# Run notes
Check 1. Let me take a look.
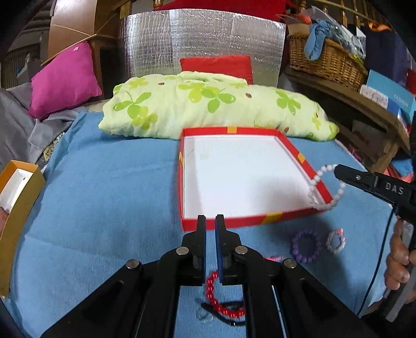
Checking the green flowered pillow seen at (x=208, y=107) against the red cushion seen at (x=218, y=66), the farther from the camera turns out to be the red cushion.
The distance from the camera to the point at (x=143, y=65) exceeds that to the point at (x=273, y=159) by 39.4 centimetres.
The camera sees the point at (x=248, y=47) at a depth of 69.9 centimetres.
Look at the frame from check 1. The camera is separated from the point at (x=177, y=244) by 19.6 centimetres.
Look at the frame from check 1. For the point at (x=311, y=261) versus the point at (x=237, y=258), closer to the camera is the point at (x=237, y=258).
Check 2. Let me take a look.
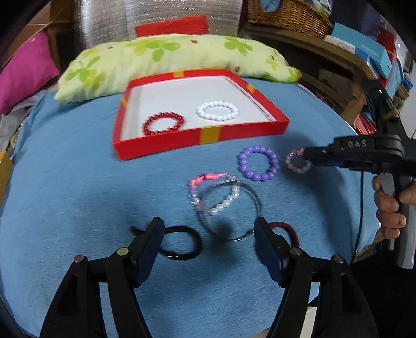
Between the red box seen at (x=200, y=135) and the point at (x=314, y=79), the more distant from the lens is the point at (x=314, y=79).
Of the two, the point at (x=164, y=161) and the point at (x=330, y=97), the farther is the point at (x=330, y=97).
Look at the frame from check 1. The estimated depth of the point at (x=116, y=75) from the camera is 71.1 centimetres.
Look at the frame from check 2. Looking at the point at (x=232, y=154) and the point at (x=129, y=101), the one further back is the point at (x=129, y=101).
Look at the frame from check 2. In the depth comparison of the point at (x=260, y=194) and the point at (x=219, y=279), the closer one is the point at (x=219, y=279).
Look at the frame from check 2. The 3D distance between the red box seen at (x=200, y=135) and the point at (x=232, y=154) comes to 4.9 centimetres.
